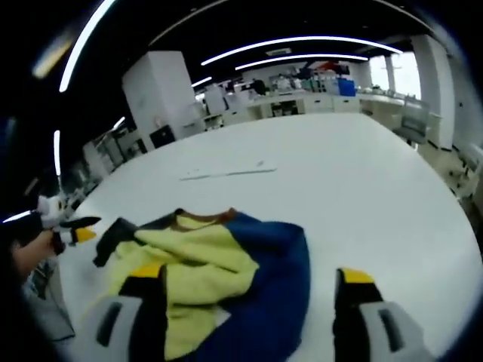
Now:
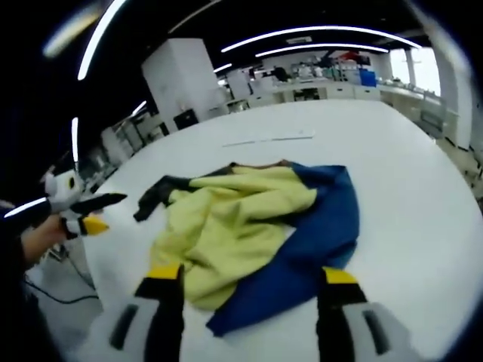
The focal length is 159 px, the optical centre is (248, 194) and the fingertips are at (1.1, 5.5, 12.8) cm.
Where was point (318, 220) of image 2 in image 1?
[256, 307]
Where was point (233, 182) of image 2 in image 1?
[168, 245]
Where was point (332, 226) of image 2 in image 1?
[271, 318]
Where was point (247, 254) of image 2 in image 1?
[175, 339]
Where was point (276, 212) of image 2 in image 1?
[200, 300]
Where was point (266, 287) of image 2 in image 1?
out of view
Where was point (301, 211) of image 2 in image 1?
[234, 296]
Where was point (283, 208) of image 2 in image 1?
[207, 296]
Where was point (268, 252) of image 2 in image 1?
[194, 341]
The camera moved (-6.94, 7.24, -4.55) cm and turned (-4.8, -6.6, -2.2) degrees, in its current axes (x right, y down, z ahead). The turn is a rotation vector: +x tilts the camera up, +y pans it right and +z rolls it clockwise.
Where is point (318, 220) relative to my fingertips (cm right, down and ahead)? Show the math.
Same point in image 1: (256, 307)
Lens distortion: too large to triangulate
Depth by eye ≈ 17.2 cm
Right of the camera ≈ 8.2 cm
Down from the camera ≈ 3.1 cm
Offset = (right, down, depth) − fingertips = (8.2, 3.1, 17.2) − (1.1, 5.5, 12.8) = (7.1, -2.4, 4.4) cm
Would closing now pinch that exact spot? no
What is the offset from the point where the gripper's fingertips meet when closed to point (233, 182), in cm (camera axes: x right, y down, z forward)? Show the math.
Same point in image 1: (168, 245)
Lens distortion: too large to triangulate
Depth by eye ≈ 26.8 cm
Right of the camera = (x − centre x) × depth ÷ focal length = (233 − 248) × 26.8 ÷ 159 = -2.5 cm
Down from the camera = (y − centre y) × depth ÷ focal length = (182 − 194) × 26.8 ÷ 159 = -2.0 cm
Offset = (right, down, depth) − fingertips = (-2.5, -2.0, 26.8) − (1.1, 5.5, 12.8) = (-3.6, -7.5, 14.0) cm
Would closing now pinch that exact spot? no
